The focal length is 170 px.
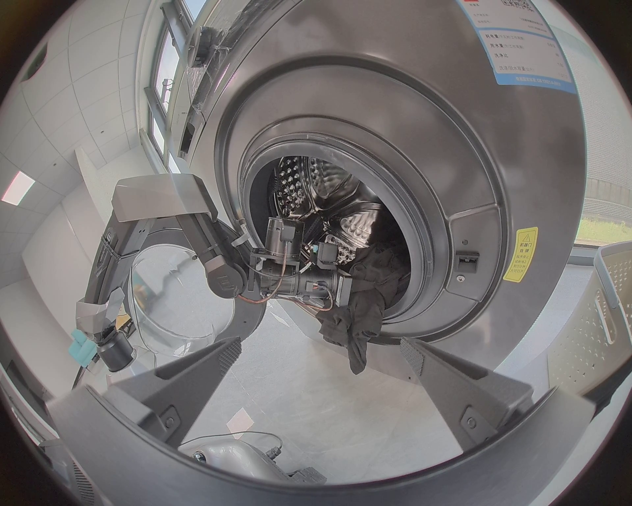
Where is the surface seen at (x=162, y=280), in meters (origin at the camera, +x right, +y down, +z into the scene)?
(-0.371, 0.067, 0.324)

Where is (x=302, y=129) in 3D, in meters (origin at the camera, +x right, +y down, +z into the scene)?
(-0.013, -0.118, 0.143)

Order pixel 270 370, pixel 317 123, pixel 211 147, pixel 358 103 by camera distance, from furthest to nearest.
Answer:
1. pixel 270 370
2. pixel 211 147
3. pixel 317 123
4. pixel 358 103

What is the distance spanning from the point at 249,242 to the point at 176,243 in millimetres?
168

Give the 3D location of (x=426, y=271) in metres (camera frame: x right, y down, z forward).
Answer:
(0.115, 0.020, 0.160)

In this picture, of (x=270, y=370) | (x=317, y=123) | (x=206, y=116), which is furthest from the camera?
(x=270, y=370)

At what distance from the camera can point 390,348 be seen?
0.303 metres

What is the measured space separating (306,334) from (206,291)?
1.367ft

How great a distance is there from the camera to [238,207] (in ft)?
1.049

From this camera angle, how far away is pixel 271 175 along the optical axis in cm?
27.5

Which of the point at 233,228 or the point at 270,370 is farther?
the point at 270,370

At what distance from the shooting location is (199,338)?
1.368ft

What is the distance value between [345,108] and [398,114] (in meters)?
0.042

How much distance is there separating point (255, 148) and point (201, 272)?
11.84 inches

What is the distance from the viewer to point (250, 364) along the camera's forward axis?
0.660 m

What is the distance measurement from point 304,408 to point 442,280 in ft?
1.905

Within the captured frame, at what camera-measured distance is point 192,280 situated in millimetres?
345

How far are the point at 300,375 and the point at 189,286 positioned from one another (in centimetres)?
48.6

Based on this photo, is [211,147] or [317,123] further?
[211,147]

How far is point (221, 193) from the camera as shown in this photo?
1.032 feet

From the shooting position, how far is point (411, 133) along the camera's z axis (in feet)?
0.315

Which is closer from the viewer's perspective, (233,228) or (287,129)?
(287,129)

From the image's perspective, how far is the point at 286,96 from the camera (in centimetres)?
12.3
